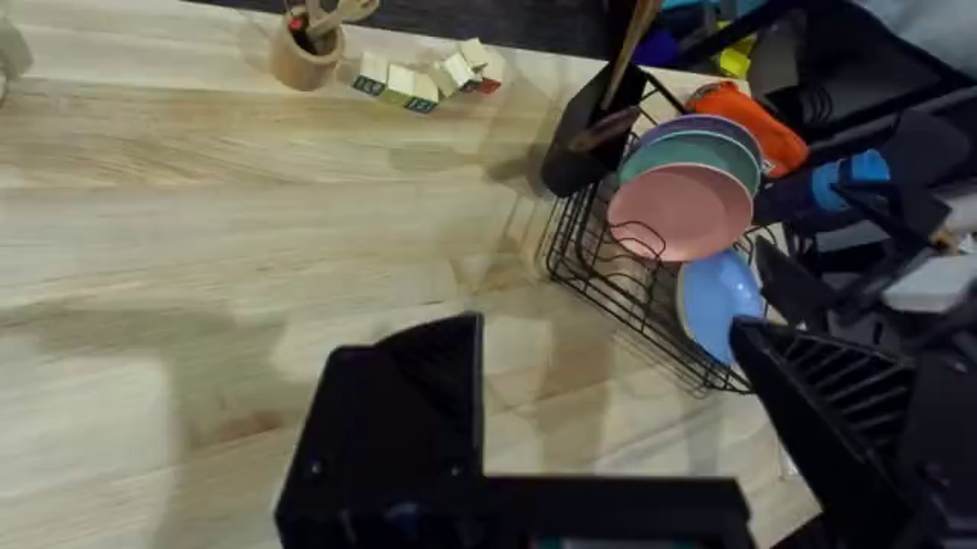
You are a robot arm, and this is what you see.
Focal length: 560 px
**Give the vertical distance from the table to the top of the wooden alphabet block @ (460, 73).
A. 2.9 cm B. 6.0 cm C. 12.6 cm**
B.

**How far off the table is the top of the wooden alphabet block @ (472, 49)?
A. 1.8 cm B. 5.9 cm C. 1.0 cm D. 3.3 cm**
B.

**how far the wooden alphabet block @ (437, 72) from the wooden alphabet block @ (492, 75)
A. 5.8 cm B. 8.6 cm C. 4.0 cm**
B.

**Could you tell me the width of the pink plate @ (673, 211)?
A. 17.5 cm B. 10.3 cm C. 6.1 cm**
A.

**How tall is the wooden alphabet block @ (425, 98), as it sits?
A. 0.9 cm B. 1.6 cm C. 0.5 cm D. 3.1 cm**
D.

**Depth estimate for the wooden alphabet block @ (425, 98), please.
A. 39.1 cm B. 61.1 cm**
B.

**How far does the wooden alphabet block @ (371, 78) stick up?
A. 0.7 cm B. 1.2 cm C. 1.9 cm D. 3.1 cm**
D.

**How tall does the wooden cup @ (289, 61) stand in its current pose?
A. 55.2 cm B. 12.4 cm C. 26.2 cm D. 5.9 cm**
D.

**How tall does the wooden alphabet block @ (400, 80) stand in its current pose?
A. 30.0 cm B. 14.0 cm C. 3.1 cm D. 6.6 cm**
C.

